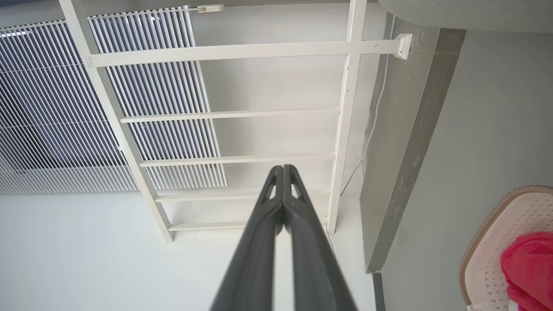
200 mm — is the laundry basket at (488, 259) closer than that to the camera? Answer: No.
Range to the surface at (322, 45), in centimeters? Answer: 64.7 cm from the camera.
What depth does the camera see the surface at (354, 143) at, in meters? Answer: It's roughly 1.075 m from the lens.
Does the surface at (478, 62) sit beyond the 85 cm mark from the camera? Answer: No.
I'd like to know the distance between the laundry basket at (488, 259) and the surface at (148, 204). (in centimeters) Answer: About 118.4 cm, straight-line.
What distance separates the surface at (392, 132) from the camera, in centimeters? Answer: The camera is 76.3 cm from the surface at (392, 132).
